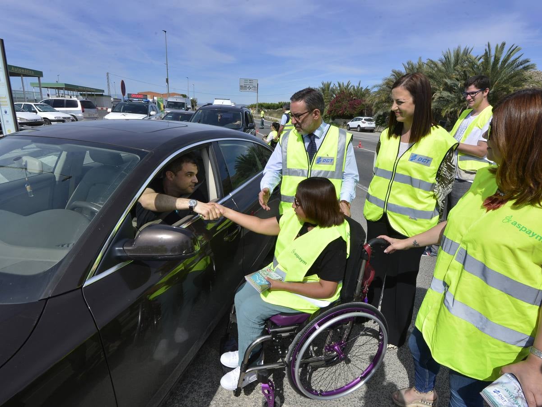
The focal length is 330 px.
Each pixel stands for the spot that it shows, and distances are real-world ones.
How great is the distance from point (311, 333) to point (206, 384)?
2.83 feet

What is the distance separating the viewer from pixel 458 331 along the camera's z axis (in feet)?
4.46

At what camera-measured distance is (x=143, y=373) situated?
1522mm

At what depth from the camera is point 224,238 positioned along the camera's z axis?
227 cm

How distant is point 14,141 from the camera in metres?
2.20

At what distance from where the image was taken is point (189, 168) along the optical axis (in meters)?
2.36

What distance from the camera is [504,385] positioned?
110 centimetres

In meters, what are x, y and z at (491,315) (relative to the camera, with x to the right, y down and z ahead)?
(0.83, 0.42, 1.25)

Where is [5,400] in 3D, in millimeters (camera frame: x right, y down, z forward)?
(-788, 585, 1005)

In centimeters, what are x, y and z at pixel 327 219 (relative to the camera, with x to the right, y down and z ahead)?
(33, 9, 194)

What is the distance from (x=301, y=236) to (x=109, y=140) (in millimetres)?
1295

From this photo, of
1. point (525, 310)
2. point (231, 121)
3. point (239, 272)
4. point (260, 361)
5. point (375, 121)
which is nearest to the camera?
point (525, 310)

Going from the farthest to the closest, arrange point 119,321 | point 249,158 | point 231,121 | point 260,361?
point 231,121
point 249,158
point 260,361
point 119,321

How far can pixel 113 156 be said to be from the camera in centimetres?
194

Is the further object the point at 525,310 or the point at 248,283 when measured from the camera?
the point at 248,283

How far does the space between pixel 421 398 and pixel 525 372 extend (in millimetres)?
1072

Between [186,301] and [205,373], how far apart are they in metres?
0.77

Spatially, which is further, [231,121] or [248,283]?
[231,121]

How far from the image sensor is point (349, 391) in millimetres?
2140

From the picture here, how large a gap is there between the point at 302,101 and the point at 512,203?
1633mm

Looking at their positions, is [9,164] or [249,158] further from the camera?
[249,158]

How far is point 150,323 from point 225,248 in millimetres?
795

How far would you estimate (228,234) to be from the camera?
7.63ft
